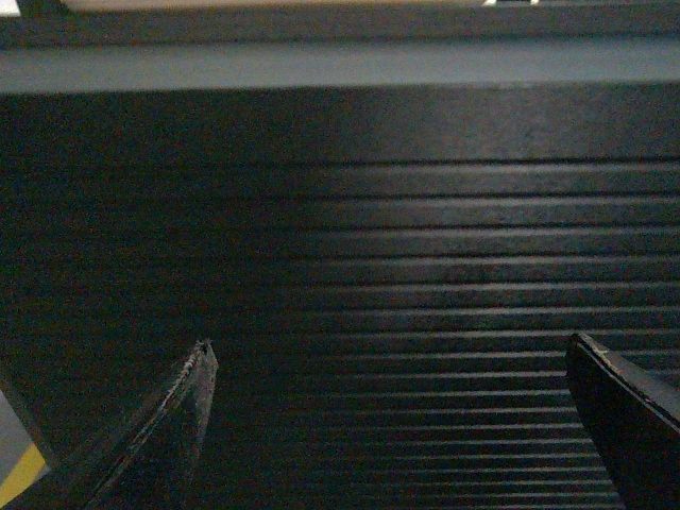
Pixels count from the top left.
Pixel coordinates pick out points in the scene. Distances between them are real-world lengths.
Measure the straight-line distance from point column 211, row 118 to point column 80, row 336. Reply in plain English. Point column 80, row 336 lies at a distance from point column 211, row 118 of about 21.2 cm.
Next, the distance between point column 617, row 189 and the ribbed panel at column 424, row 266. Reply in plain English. From point column 617, row 189 to the ribbed panel at column 424, row 266 it is 13.6 cm.
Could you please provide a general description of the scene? The view is dimly lit and dominated by a dark surface with many parallel horizontal ridges. A paler band runs across the upper part of the image, and two dark gripper fingers extend in from the lower left and lower right. A small patch of yellow is visible in the lower left corner.
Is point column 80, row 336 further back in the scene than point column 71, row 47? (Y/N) Y
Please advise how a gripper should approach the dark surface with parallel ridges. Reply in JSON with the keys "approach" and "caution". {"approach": "Move slowly towards the surface and stop at light contact.", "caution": "Avoid pressing or scraping the gripper fingers against the ridges."}
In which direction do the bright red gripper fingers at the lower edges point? The fingers are black, not red; they point upwards and inwards.
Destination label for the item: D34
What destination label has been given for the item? The destination label given for the item is D34.
